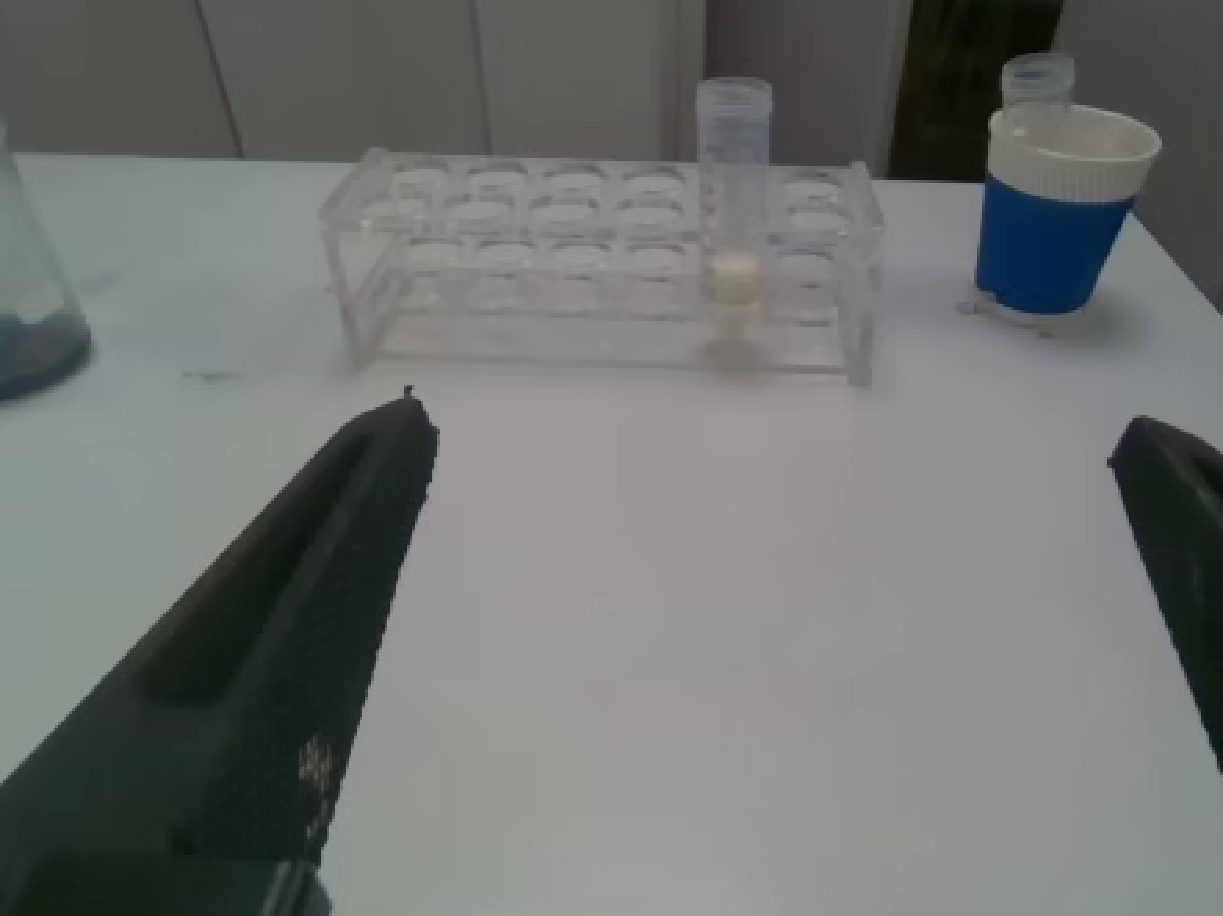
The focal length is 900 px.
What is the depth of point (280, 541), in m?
0.09
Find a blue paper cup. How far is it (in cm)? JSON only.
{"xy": [1072, 153], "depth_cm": 43.1}
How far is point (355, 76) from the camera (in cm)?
132.2
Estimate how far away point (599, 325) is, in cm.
42.7
